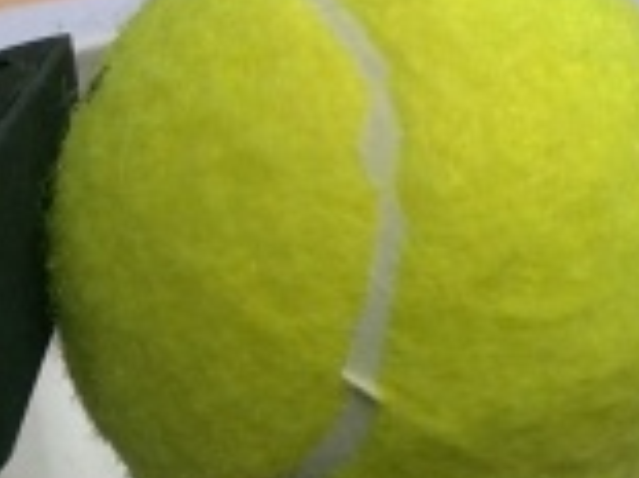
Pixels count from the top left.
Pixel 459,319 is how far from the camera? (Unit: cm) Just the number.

7.2

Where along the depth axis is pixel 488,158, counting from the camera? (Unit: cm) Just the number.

7.2

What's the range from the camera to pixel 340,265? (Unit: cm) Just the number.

7.3

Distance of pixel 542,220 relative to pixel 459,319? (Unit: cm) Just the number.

1.0

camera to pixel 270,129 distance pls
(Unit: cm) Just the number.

7.5

